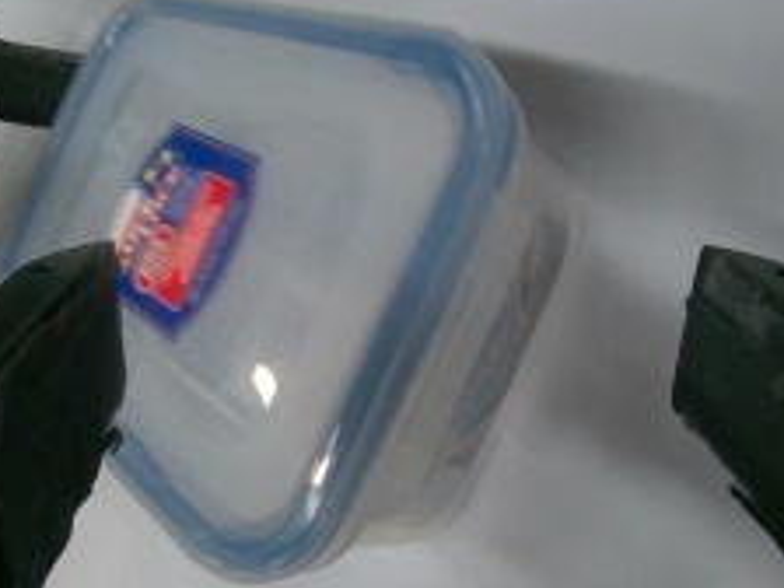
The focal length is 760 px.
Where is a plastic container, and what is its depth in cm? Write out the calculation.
Pixel: (292, 155)
Edge pixels: (165, 522), (381, 25)
Size in the image = sqrt((381 - 165)**2 + (522 - 25)**2) = 542 px
True size ~ 9.0 cm
Depth = focal length * true size / size in the image = 760 * 9.0 / 542 = 12.6 cm
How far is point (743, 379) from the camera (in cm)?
8.3
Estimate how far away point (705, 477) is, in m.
0.122
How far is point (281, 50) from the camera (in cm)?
13.8
